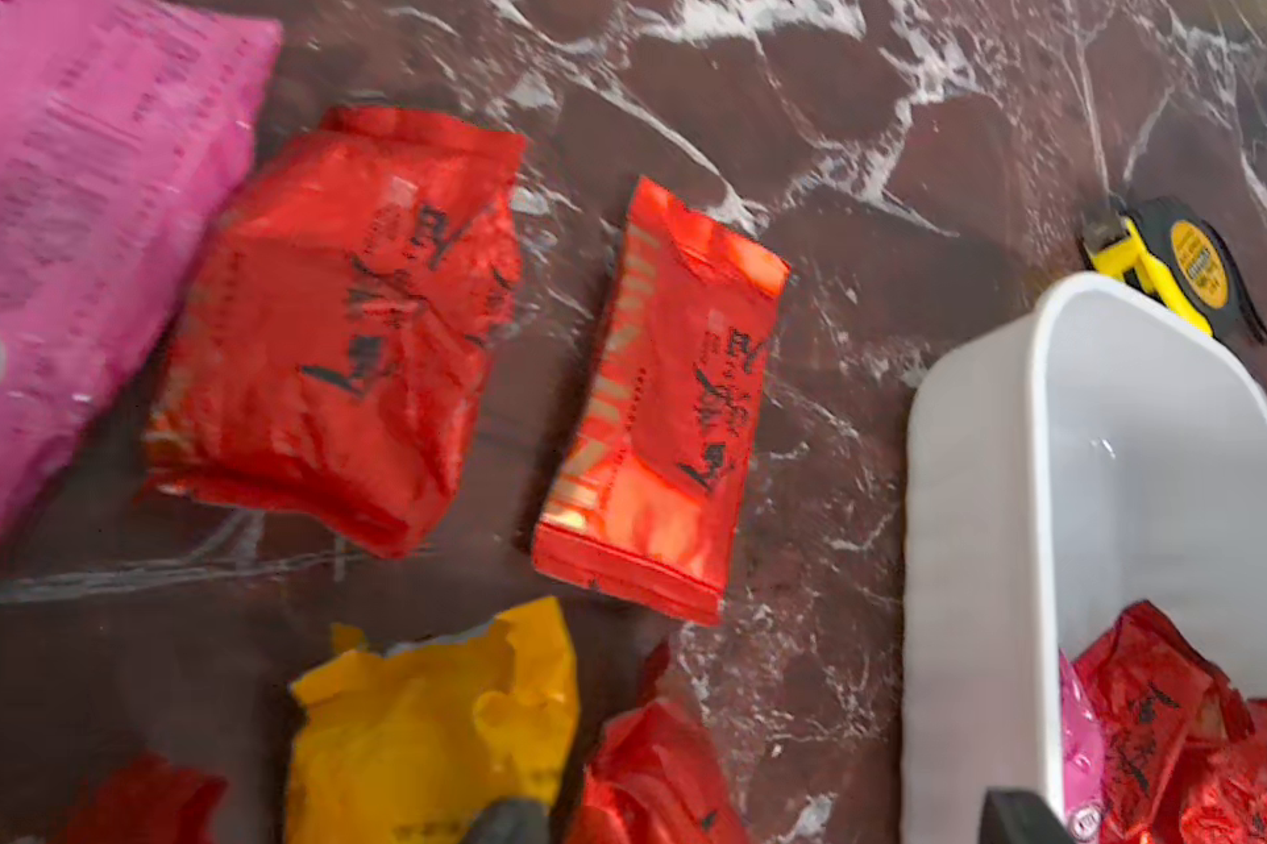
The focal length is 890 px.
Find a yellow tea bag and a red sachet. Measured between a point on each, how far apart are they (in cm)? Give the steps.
Yellow tea bag: pixel (441, 730), depth ≈ 16.1 cm
Red sachet: pixel (328, 368), depth ≈ 16.5 cm
Gap in the image plane ≈ 6.6 cm
Depth gap = 16.5 − 16.1 = 0.4 cm
Total distance = √(gap in the image plane² + depth gap²) = √(6.6² + 0.4²) = 6.6 cm
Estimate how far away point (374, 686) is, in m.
0.167
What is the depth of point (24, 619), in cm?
15.7
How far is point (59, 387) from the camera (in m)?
0.146
